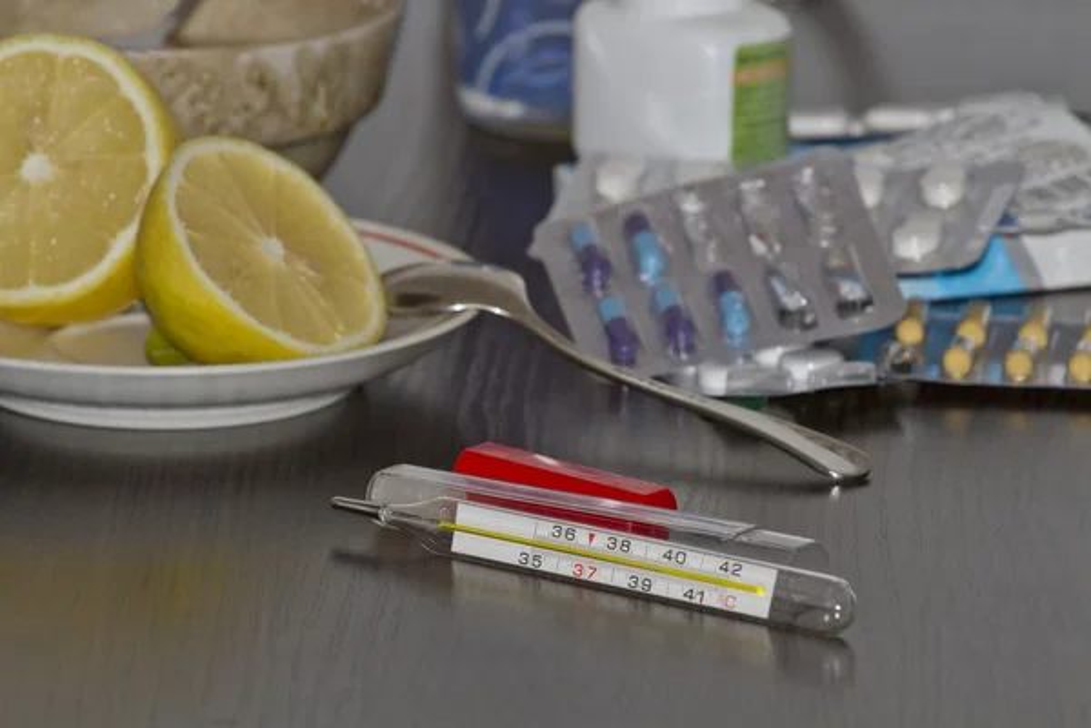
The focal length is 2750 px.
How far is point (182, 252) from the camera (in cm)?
68.5
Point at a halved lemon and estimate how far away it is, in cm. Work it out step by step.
Position in the image: (253, 259)
Edges: (153, 192), (375, 341)
Size in pixels = √((375 − 153)² + (341 − 192)²) = 267 px
True size ≈ 6.8 cm
Distance = focal length × true size / size in pixels = 2750 × 6.8 / 267 = 70.0 cm
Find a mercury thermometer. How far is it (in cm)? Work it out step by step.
Position in the image: (613, 546)
Edges: (333, 499), (853, 597)
Size in pixels = √((853 − 333)² + (597 − 499)²) = 529 px
True size ≈ 11.9 cm
Distance = focal length × true size / size in pixels = 2750 × 11.9 / 529 = 61.9 cm
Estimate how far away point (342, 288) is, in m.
0.715
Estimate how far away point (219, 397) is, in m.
0.683
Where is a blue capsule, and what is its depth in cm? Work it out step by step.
Position in the image: (675, 321)
Edges: (662, 283), (688, 355)
Size in pixels = √((688 − 662)² + (355 − 283)²) = 77 px
True size ≈ 2.1 cm
Distance = focal length × true size / size in pixels = 2750 × 2.1 / 77 = 75.0 cm
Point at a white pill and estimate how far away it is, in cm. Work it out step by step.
Position in the image: (808, 363)
Edges: (784, 370), (842, 355)
Size in pixels = √((842 − 784)² + (370 − 355)²) = 60 px
True size ≈ 1.6 cm
Distance = focal length × true size / size in pixels = 2750 × 1.6 / 60 = 73.3 cm
